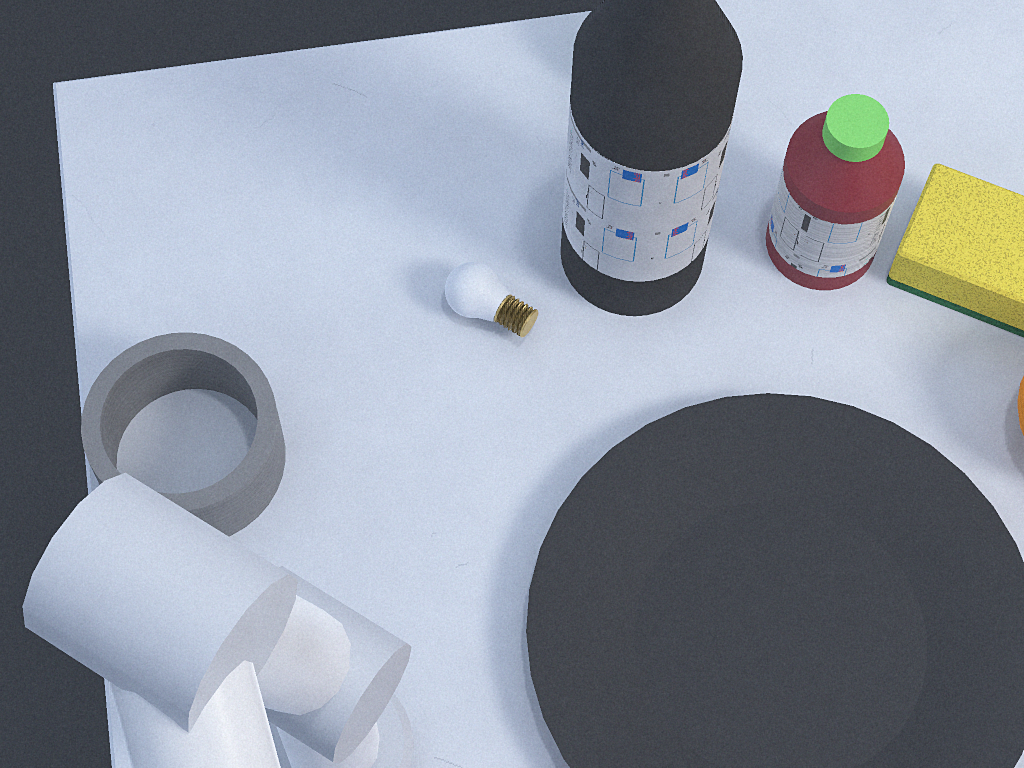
Please tell me the depth of point (875, 577) as seen from the camera. No need to be exact. Say it as you would aloud.
Forty inches.
Determine whether the bottle near (835, 194) is positioned at a distance of less than 50 inches from the camera. Reply YES or NO.
YES.
How far is the bulb near (487, 298) located from the bottle near (835, 194)? No need to be exact. Say it as you would aloud.
Seven inches.
how far is the plate near (778, 599) from point (111, 442) in real life
No need to be exact. Say it as you would aloud.
Thirteen inches.
